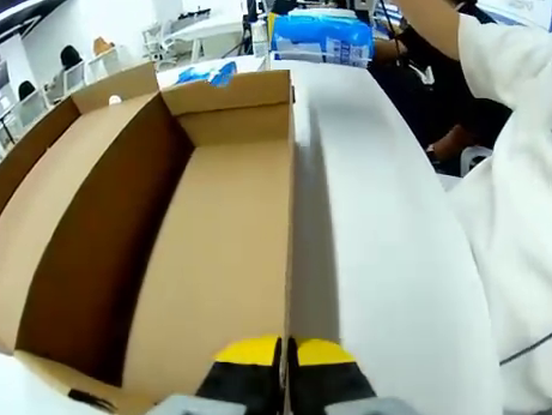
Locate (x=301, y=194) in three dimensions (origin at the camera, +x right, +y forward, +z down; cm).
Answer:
(2.5, 24.9, -1.3)

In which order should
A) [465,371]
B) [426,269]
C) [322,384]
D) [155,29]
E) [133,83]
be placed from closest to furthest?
1. [322,384]
2. [465,371]
3. [426,269]
4. [133,83]
5. [155,29]

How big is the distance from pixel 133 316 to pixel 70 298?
0.06 meters

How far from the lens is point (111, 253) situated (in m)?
0.17

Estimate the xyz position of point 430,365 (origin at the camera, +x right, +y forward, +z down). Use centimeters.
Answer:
(11.2, 13.0, 11.1)

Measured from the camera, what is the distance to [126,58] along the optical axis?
10.570ft

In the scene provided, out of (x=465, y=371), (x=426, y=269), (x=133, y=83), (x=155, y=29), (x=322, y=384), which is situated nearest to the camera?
(x=322, y=384)

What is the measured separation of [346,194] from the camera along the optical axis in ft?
0.80

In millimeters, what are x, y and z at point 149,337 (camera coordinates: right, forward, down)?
(-97, 155, 96)

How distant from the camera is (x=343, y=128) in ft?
1.07

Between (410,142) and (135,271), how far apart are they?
35.8cm

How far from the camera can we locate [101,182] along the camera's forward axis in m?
0.17

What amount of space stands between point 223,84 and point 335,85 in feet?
0.89

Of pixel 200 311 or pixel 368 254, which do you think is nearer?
pixel 200 311

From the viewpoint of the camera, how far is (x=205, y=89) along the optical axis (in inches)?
9.96

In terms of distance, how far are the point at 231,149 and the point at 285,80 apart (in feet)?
0.34

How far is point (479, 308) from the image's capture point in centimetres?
14.9

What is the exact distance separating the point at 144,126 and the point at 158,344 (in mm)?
207

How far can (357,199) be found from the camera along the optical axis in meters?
0.24

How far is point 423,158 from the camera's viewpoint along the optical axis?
0.28 m

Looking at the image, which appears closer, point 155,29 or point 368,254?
point 368,254

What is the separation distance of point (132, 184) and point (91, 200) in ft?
0.18
